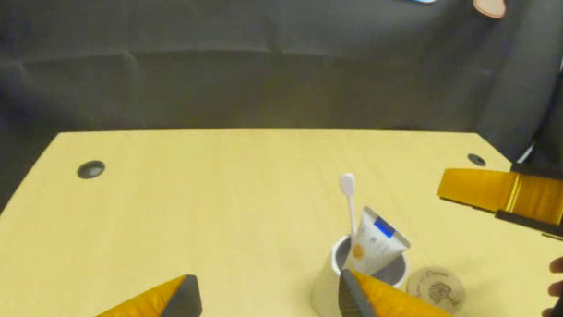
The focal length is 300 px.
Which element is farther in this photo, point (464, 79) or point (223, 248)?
point (464, 79)

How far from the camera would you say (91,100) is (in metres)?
0.617

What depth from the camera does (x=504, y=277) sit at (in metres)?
0.359

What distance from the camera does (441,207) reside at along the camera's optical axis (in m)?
0.520

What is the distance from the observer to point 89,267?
316 millimetres

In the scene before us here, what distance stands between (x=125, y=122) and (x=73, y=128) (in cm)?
16.3

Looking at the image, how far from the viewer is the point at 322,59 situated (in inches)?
26.55

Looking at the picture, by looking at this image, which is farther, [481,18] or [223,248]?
[481,18]

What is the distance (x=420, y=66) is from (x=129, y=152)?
79.0 cm

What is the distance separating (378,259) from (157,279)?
0.880ft

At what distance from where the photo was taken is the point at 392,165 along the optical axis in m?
0.642

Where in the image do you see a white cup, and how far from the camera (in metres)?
(328, 295), 0.284 metres

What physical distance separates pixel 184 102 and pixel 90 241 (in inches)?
17.27

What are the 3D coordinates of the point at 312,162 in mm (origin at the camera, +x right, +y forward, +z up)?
(66, 624, -9)

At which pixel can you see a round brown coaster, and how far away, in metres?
(437, 287), 0.352 metres

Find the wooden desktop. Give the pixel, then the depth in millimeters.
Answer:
(197, 206), 464 millimeters

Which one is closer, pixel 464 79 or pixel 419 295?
pixel 419 295

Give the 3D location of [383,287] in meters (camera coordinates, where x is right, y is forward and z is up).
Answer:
(0.049, 0.121, -0.070)

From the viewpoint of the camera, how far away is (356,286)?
0.411 ft

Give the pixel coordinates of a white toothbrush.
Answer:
(348, 190)

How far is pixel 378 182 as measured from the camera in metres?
0.579

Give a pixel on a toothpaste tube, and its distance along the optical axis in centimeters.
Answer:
(378,241), 24.3 centimeters
